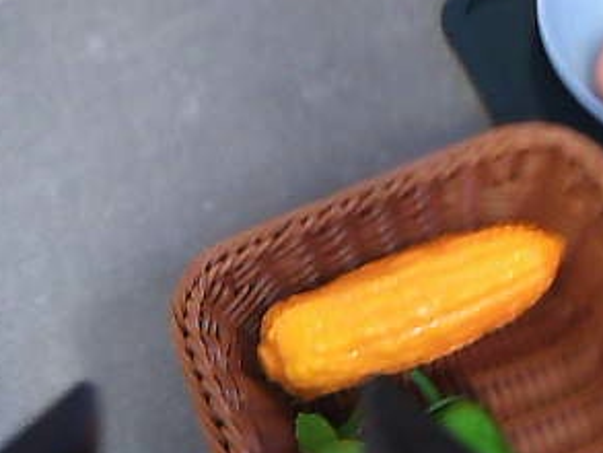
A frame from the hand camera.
Let me know the depth of point (305, 126). Report lengths in centimetres. Answer in a sentence.
The depth is 50.8 cm.
Point (464, 248) is it farther from camera than point (204, 241)?
no
Distance to point (171, 264) exceeds distance to point (322, 221) by how much? Report lengths in centimetres. Tell me briefly.
About 7.5 cm.
In three-dimensional space, how far apart are point (527, 404) and point (464, 248)? Report lengths in centimetres. Tell me briefly.
Just about 7.4 cm.
I'd like the distance from the camera to point (581, 231). Report lengths in centimetres. Tell me briefly.
Around 41.5 cm.
Say how far point (322, 221) is from point (171, 264). Report lengths in centimetres. Answer in a sentence.
I get 11.0 cm.
How far into the scene is point (527, 404), counting from the camera? Report lengths in centimetres. Tell me briefly.
41.5 cm.
